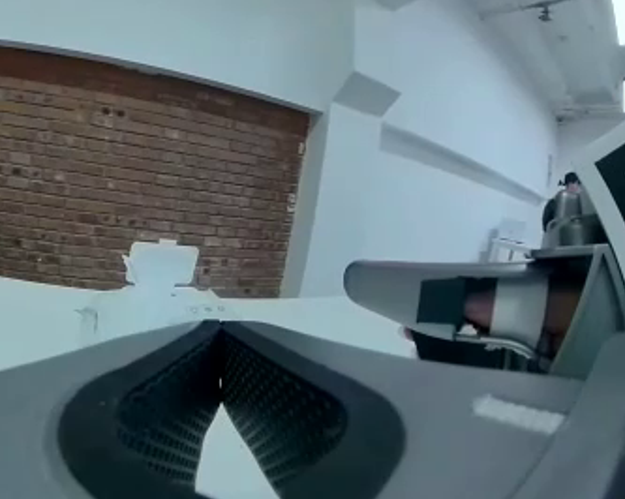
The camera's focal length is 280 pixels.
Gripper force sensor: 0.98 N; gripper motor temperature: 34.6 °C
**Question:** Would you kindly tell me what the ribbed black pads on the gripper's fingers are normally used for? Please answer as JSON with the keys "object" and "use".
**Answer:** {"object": "ribbed black finger pads", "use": "gripping objects securely without slipping"}

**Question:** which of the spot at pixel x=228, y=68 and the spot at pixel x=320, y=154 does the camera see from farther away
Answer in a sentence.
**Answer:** I think the spot at pixel x=320, y=154.

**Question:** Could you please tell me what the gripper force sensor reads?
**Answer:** It reads 0.98 N.

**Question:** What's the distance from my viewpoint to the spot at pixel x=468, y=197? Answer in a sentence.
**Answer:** I'd say 2.93m.

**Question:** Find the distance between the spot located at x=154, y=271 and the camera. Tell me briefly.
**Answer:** 0.31m, roughly.

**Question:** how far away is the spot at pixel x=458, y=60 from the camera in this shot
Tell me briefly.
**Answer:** 2.21m from the camera.

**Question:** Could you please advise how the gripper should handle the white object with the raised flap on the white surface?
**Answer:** Please grip it gently and steer clear of the raised flap so that it isn't bent.

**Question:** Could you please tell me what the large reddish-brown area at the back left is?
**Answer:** It is a brick wall.

